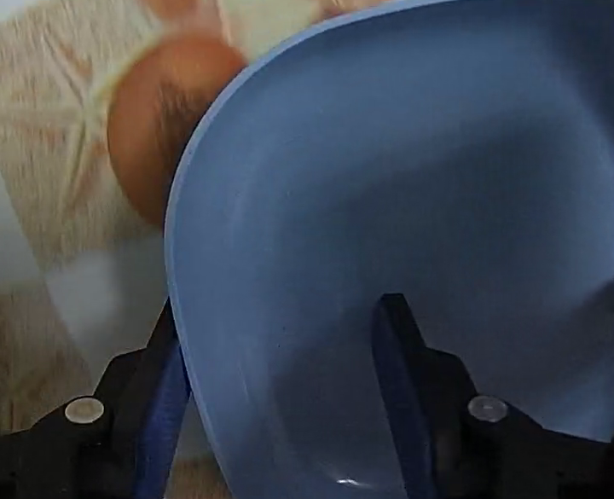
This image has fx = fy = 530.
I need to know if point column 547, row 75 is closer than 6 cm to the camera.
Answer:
nope
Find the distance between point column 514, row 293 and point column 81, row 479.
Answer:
around 11.3 cm
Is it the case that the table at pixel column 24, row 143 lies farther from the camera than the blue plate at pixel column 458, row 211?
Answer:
nope
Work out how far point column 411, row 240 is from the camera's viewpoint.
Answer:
around 12.6 cm
